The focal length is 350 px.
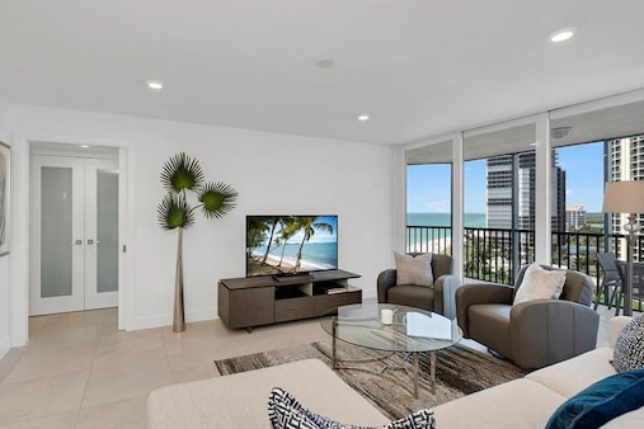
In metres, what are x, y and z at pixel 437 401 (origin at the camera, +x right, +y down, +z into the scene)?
(0.76, 1.25, 2.41)

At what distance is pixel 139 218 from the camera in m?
3.70

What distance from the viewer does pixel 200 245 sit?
404 centimetres

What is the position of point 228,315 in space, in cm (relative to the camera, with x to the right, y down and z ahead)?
(-101, 107, 360)

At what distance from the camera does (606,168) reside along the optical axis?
12.1 feet

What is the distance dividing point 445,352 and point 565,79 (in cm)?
245

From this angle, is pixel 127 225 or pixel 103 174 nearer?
pixel 127 225

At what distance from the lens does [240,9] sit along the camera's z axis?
1754 millimetres

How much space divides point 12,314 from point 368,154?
475 cm

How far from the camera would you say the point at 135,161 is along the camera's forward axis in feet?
12.0

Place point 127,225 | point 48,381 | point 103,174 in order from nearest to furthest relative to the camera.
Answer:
point 48,381
point 127,225
point 103,174

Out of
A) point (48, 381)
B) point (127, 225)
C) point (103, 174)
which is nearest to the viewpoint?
point (48, 381)

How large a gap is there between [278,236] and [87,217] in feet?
8.26

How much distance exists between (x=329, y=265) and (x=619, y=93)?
3.30 meters

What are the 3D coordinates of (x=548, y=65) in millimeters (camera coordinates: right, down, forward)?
(1570, -1048, 2605)

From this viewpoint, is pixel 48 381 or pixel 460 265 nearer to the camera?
pixel 48 381

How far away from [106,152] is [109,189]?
49 cm

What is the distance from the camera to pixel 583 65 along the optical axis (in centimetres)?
263

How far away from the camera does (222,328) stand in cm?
382

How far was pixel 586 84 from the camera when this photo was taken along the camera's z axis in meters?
3.02

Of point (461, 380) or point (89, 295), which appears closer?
point (461, 380)

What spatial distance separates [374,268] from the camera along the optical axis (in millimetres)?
5486

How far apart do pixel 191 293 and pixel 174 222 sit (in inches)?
36.7
